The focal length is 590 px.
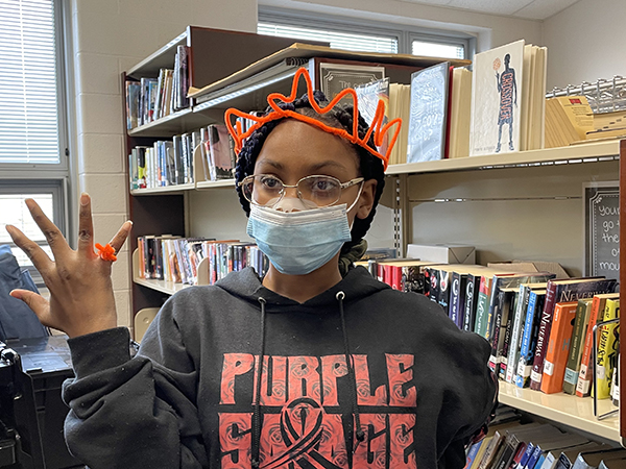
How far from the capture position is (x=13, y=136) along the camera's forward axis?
350 cm

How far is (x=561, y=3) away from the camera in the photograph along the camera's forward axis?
5047 mm

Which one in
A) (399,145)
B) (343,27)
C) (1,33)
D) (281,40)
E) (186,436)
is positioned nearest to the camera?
(186,436)

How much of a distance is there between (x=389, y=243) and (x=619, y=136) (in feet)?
2.95

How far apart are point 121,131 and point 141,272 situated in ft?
2.80

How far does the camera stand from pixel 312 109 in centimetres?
102

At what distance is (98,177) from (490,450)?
8.83 feet

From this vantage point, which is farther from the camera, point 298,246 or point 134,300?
point 134,300

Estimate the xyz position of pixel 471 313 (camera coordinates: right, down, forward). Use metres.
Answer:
(0.38, 0.19, 1.47)

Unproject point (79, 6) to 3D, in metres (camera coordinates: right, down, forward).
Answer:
(-1.33, -1.30, 3.32)

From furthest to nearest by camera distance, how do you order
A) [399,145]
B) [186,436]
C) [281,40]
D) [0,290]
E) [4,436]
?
[281,40], [0,290], [399,145], [4,436], [186,436]

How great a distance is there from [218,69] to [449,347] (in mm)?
2092

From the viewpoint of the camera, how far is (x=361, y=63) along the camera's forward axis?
5.81ft

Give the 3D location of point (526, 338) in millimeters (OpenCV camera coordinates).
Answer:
(469, 229, 1337)

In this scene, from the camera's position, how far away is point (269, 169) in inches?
38.8

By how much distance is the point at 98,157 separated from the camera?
3.42 meters

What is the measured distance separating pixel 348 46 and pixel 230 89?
2.84m

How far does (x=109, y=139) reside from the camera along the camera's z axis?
3.46 metres

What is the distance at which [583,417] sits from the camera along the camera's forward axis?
114 cm

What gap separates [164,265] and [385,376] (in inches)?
101

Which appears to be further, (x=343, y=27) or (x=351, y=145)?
(x=343, y=27)

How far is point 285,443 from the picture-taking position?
89 cm

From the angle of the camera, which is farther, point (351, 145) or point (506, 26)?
point (506, 26)
